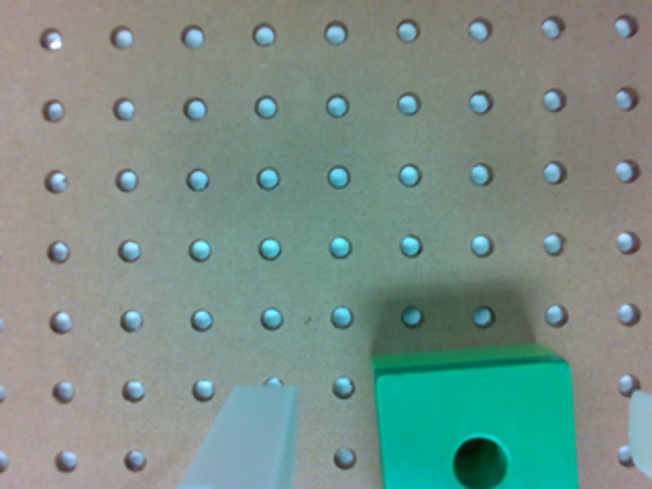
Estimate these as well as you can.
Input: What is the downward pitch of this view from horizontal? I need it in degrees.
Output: 88
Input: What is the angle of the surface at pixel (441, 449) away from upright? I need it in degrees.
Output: 89
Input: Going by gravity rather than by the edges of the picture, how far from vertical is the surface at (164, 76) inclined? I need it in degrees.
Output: 90
